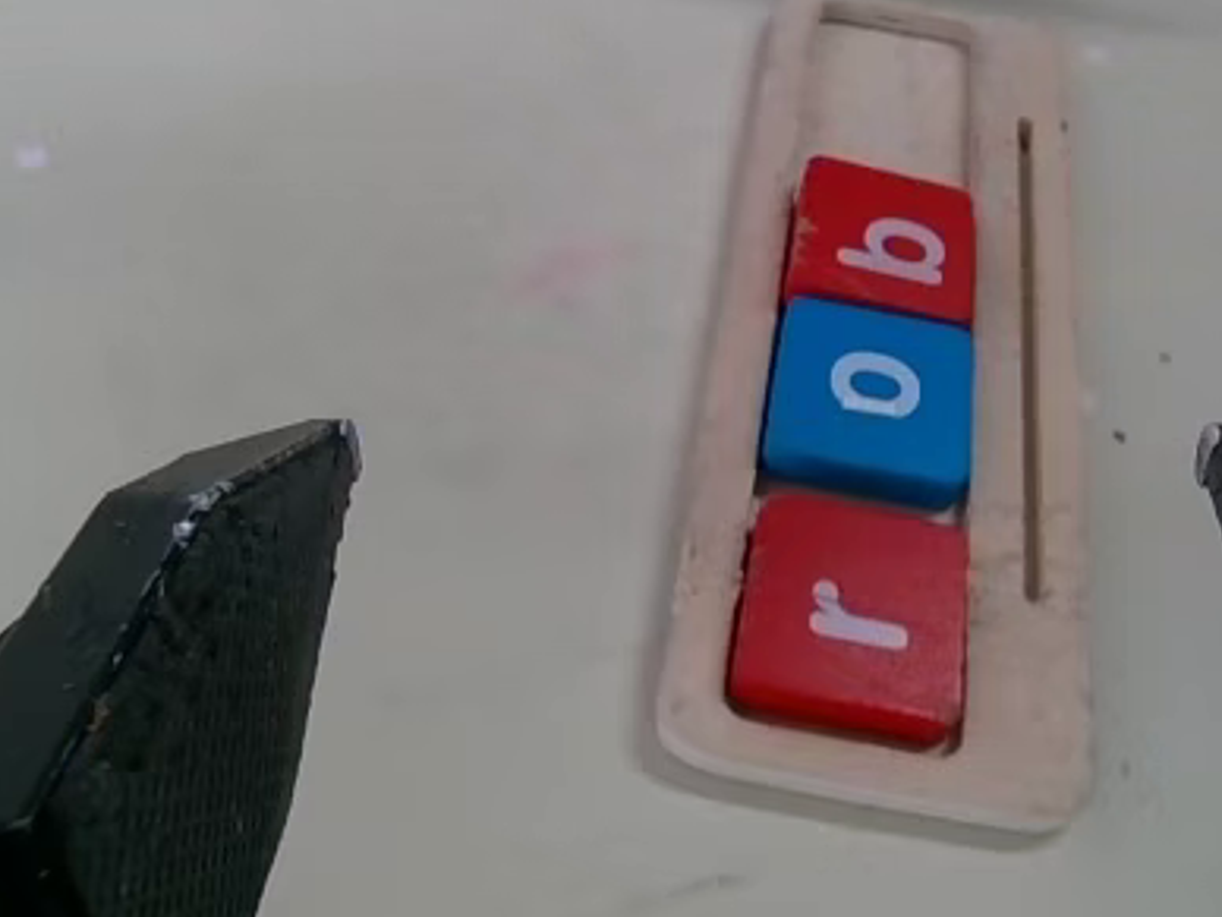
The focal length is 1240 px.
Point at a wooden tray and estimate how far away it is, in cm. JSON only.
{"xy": [873, 83], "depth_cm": 23.1}
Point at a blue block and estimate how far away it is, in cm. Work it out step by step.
Location: (873, 386)
Opposite edges: (773, 383), (970, 423)
Span in pixels = sqrt((970 - 773)^2 + (423 - 383)^2) = 201 px
True span: about 2.9 cm
Depth = focal length * true span / span in pixels = 1240 * 2.9 / 201 = 17.9 cm
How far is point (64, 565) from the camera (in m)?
0.069
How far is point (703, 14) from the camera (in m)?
0.236
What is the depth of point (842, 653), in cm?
15.5
